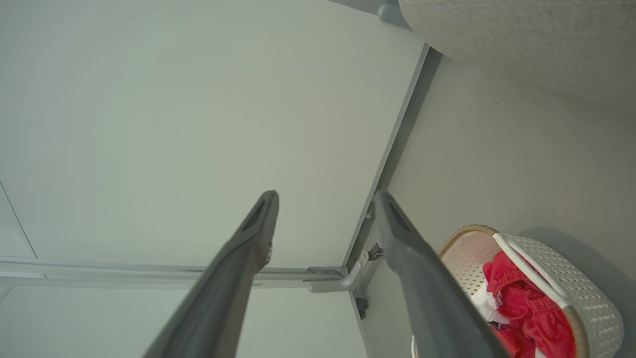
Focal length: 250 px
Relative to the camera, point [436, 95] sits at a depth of 28.3 inches.
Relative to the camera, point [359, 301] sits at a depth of 39.4 inches.
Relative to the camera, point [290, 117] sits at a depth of 28.6 inches.
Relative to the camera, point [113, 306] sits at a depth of 28.7 inches.
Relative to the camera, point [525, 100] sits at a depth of 18.2 inches.
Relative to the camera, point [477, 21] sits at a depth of 8.5 inches.
